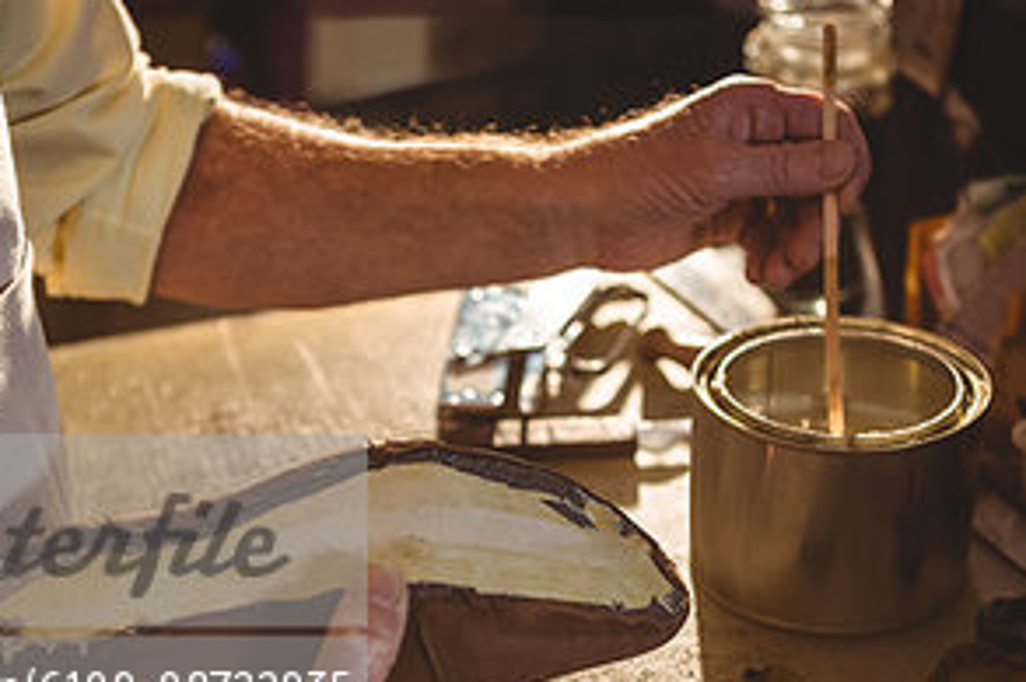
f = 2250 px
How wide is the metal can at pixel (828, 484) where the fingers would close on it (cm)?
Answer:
12.0 cm
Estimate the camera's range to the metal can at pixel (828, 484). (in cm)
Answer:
82.1 cm
